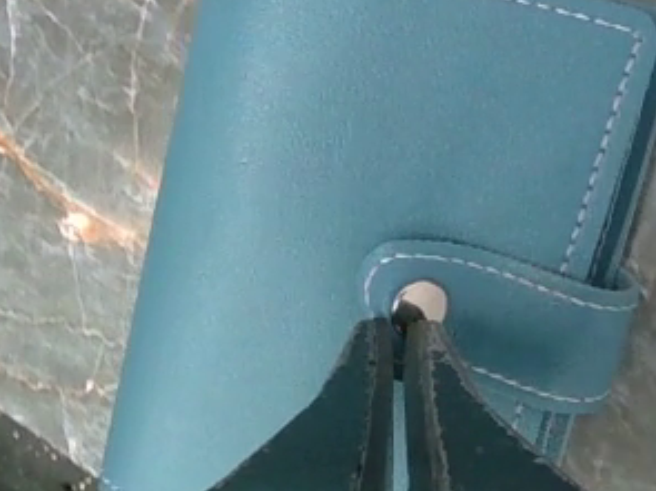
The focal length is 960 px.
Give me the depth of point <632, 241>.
approx. 0.156 m
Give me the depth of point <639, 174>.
approx. 0.151 m
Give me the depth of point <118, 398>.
approx. 0.188 m
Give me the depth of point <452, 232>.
approx. 0.154 m
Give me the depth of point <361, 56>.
approx. 0.154 m
